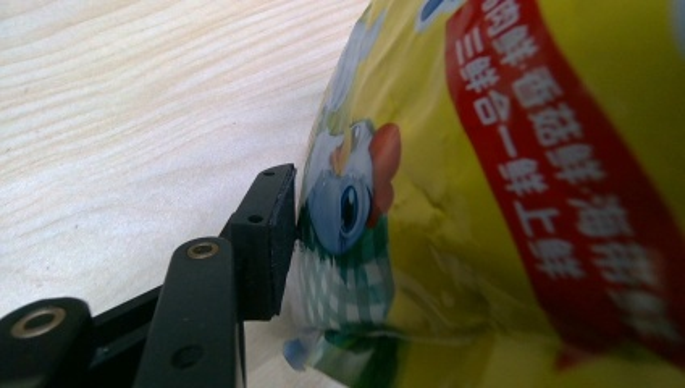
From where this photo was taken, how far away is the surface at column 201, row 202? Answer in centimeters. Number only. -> 14.3
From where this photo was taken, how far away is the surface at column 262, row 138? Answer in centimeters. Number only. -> 16.3
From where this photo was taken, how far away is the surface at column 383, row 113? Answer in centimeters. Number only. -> 6.5
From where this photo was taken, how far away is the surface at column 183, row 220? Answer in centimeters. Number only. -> 13.8
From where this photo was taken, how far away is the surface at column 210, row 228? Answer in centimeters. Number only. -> 14.0
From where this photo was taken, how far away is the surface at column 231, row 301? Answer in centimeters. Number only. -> 6.1
